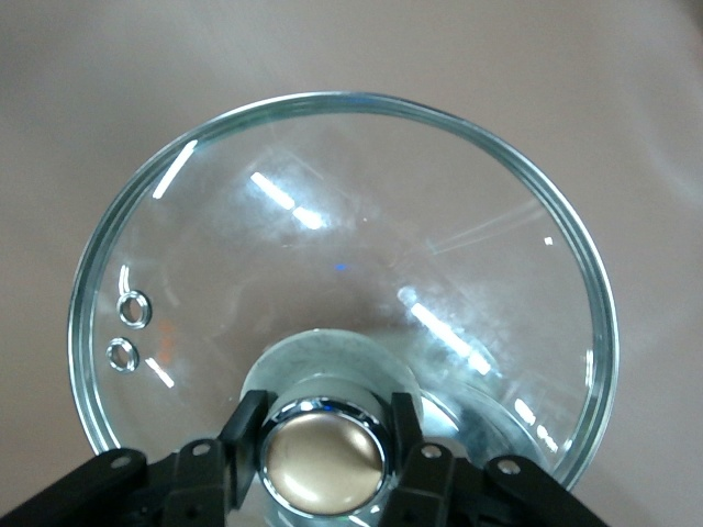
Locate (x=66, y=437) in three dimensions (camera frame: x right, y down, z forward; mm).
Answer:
(-330, 194, 482)

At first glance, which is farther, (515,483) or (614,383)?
(614,383)

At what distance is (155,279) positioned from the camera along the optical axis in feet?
0.68

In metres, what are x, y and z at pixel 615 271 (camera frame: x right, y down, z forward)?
(0.275, 0.004, 0.445)

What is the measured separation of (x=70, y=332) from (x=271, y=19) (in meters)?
0.35

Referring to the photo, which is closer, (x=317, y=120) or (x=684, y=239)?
(x=317, y=120)

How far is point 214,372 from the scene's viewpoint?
0.22m

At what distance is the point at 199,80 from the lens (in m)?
0.42

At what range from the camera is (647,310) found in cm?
45.1

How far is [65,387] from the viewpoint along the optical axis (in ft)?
1.55

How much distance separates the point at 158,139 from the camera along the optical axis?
43.1 centimetres

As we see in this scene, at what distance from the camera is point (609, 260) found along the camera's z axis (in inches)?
17.45

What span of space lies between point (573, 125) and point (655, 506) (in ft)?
1.44

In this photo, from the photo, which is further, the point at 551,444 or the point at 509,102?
the point at 509,102

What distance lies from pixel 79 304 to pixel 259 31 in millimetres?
331

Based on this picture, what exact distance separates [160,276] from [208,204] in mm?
42

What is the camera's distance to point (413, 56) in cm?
41.5

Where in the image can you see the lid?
(339,251)
